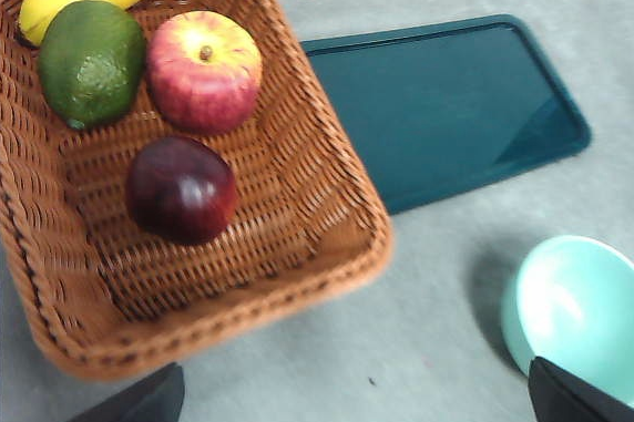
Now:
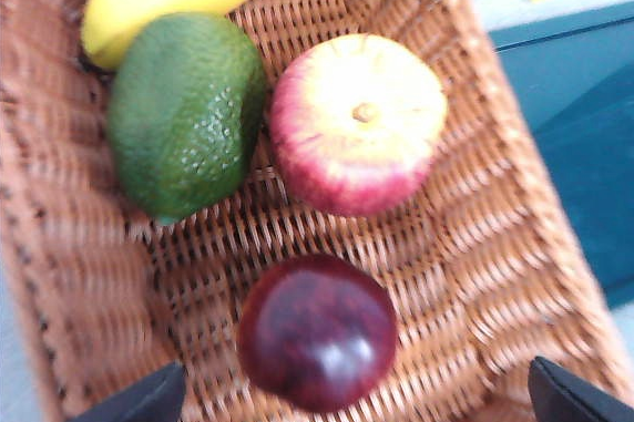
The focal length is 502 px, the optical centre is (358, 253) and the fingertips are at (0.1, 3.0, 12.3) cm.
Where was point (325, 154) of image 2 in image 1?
[179, 70]
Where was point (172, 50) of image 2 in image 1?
[81, 15]
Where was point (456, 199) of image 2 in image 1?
[281, 128]
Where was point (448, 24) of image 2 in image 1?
[265, 18]
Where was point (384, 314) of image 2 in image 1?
[223, 169]
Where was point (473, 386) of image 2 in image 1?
[302, 251]
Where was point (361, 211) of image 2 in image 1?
[208, 115]
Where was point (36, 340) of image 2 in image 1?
out of view
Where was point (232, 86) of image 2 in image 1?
[121, 38]
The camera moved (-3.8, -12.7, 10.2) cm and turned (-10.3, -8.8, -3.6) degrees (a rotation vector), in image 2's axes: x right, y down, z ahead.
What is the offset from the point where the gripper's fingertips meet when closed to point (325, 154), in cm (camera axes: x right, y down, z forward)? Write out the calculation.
In image 1: (179, 70)
Lens distortion: small
Corrected for the turn = (179, 70) rotated by (10.3, 8.8, 3.6) degrees = (266, -40)
Disparity in y = -40 - 154 = -194 px
Pixels from centre = -40 - 253 = -293 px
Depth = (focal length * move down - pixels from centre * move ahead) / disparity = (502 * (-12.7) - (-293) * 10.2) / (-194) = (-6375.4 - (-2988.6)) / (-194) = -3386.8 / (-194) = 17.5 cm
Right of the camera = (x - centre x) * depth / focal length = (325 - 358) * 17.5 / 502 = -1.2 cm
Down from the camera = (y - centre y) * depth / focal length = (154 - 253) * 17.5 / 502 = -3.5 cm
Offset = (right, down, depth) - fingertips = (-1.2, -3.5, 17.5) - (0.1, 3.0, 12.3) = (-1.3, -6.5, 5.2) cm
If I closed now, would that point be between the fingertips? no
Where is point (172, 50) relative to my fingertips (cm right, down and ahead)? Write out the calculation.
In image 1: (81, 15)
Lens distortion: small
Corrected for the turn = (81, 15) rotated by (10.3, 8.8, 3.6) degrees = (169, -101)
Disparity in y = -101 - 50 = -151 px
Pixels from centre = -101 - 253 = -354 px
Depth = (focal length * move down - pixels from centre * move ahead) / disparity = (502 * (-12.7) - (-354) * 10.2) / (-151) = (-6375.4 - (-3610.8)) / (-151) = -2764.6 / (-151) = 18.3 cm
Right of the camera = (x - centre x) * depth / focal length = (172 - 358) * 18.3 / 502 = -6.8 cm
Down from the camera = (y - centre y) * depth / focal length = (50 - 253) * 18.3 / 502 = -7.4 cm
Offset = (right, down, depth) - fingertips = (-6.8, -7.4, 18.3) - (0.1, 3.0, 12.3) = (-6.9, -10.4, 6.0) cm
If I closed now, would that point be between the fingertips? no
